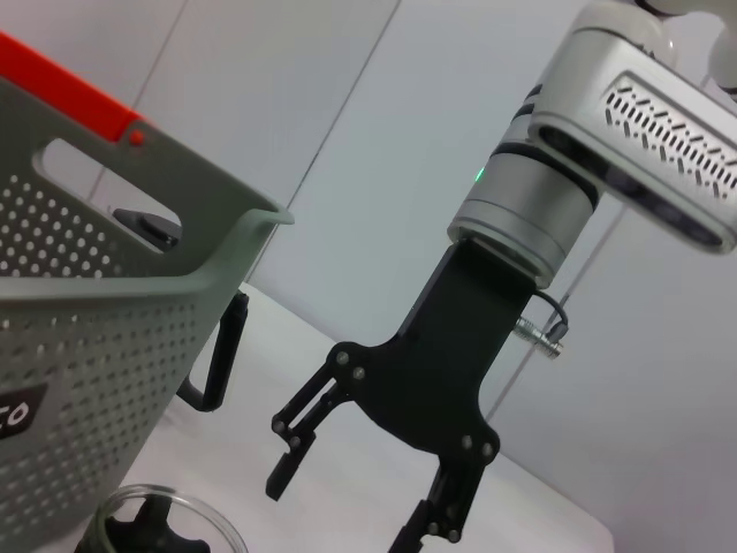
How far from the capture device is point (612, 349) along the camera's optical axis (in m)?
0.865

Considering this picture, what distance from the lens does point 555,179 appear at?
338 mm

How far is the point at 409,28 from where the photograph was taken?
37.48 inches

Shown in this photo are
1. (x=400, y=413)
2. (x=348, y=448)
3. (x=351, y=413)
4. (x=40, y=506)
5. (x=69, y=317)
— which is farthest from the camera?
(x=351, y=413)

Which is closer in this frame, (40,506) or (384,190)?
(40,506)

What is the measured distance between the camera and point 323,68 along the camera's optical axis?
0.984 m

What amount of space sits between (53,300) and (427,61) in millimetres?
808

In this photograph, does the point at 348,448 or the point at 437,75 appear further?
the point at 437,75

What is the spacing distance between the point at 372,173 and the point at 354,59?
159mm

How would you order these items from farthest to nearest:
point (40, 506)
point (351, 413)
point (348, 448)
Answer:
point (351, 413) > point (348, 448) > point (40, 506)

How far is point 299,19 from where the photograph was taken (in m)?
0.993

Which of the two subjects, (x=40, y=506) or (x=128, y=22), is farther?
(x=128, y=22)

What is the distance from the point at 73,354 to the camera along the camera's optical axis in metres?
0.256

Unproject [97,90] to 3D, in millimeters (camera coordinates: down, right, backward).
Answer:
(-116, -160, -431)

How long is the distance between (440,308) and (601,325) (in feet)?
1.914

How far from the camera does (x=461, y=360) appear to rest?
34.6 centimetres

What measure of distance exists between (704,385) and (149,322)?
736mm

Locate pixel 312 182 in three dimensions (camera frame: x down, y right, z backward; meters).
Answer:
(-0.141, -0.069, -0.995)

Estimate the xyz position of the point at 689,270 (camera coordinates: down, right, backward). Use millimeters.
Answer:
(-14, 389, -840)

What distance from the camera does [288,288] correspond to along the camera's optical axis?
100.4 centimetres

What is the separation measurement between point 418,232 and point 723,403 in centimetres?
42.0

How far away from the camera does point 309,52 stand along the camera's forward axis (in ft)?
3.245

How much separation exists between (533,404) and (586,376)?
0.075 meters
